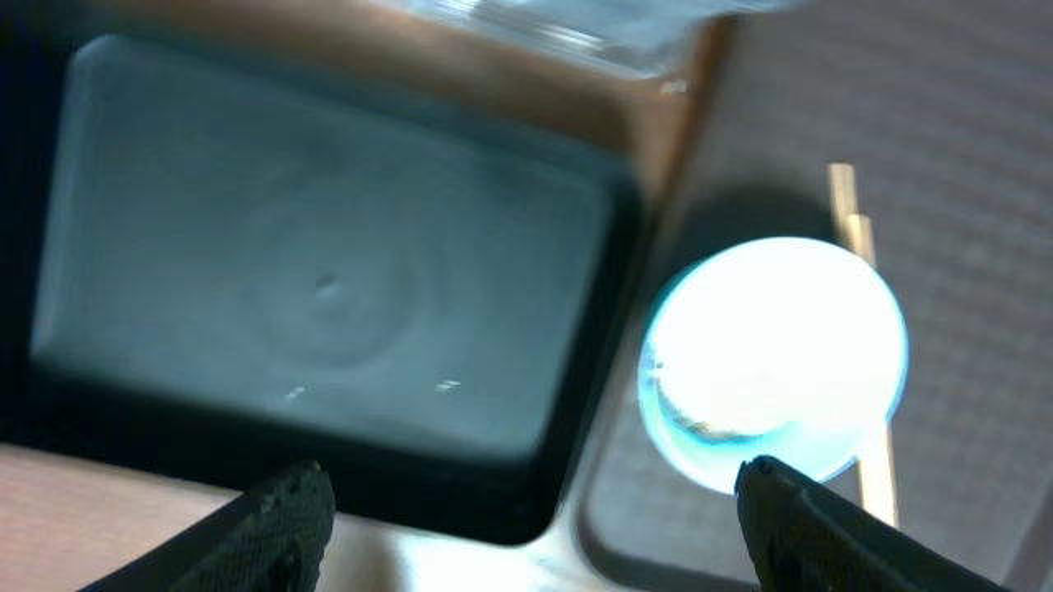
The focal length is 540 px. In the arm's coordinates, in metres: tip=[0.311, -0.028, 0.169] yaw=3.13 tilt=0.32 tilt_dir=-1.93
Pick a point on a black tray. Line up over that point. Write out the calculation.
Black tray: pixel (316, 260)
Where the gripper would land: (489, 309)
Offset right in the image ≈ -0.083 m
Offset up in the image ≈ 0.024 m
Image right, in the arm's axes = (cos(yaw), sin(yaw)) = (cos(3.13), sin(3.13)) = (-1.000, 0.012)
Image up, in the arm's axes = (-sin(yaw), cos(yaw)) = (-0.012, -1.000)
Move = offset right × image right + offset up × image up = -0.083 × (-1.000, 0.012) + 0.024 × (-0.012, -1.000) = (0.083, -0.025) m
Target = tip + move = (0.311, -0.028) + (0.083, -0.025) = (0.394, -0.053) m
Distance to move = √(0.083² + (-0.025)²) = 0.087 m
Lined up to begin with (within 0.02 m)? 0.087 ≥ 0.02, so no
